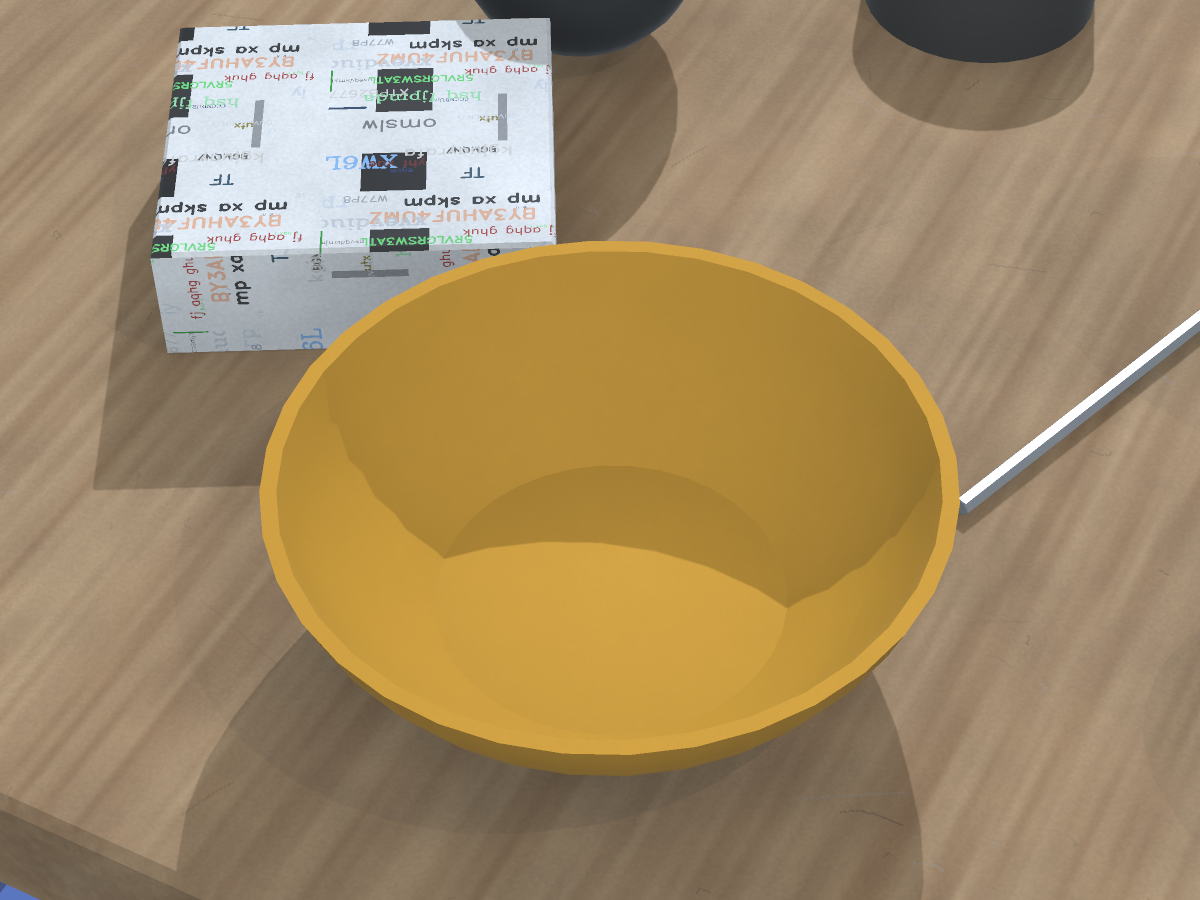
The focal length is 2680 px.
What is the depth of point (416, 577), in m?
0.498
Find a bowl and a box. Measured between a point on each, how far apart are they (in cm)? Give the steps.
Bowl: at (609, 505), depth: about 51.3 cm
Box: at (344, 171), depth: about 54.5 cm
Offset in the image plane: about 8.6 cm
Depth offset = 54.5 - 51.3 = 3.2 cm
Total distance = sqrt(offset in the image plane^2 + depth offset^2) = sqrt(8.6^2 + 3.2^2) = 9.2 cm
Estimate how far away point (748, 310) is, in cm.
51.3
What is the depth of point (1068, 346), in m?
0.547
